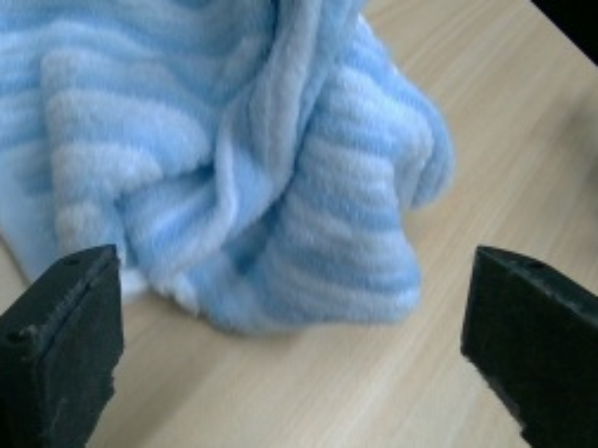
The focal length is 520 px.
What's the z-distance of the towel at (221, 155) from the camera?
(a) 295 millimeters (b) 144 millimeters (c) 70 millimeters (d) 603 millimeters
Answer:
b
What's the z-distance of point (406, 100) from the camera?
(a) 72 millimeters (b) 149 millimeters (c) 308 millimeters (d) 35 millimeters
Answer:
b
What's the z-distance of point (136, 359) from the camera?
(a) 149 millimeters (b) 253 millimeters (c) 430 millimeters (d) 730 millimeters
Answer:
a
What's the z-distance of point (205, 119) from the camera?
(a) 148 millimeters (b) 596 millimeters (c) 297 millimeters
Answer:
a
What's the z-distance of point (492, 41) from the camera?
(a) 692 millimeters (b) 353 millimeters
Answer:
b
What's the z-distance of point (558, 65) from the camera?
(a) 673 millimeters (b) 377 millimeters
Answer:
b
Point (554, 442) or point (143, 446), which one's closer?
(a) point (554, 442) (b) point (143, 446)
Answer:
a
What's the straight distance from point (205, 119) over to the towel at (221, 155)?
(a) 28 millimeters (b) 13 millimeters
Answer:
b
